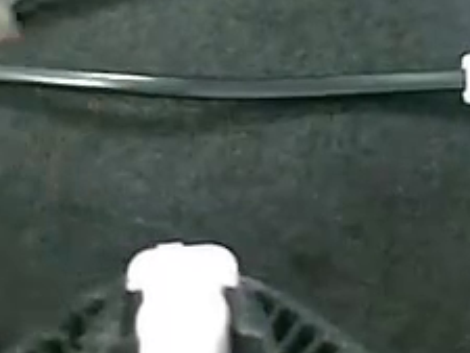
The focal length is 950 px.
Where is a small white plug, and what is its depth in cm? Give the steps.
Position in the image: (182, 280)
Endpoints: (139, 337), (228, 328)
Span in pixels = √((228 − 139)² + (337 − 328)²) = 89 px
Actual span ≈ 1.2 cm
Depth = focal length × actual span ÷ span in pixels = 950 × 1.2 ÷ 89 = 12.8 cm
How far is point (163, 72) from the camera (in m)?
0.227
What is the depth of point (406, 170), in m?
0.216
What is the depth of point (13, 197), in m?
0.218
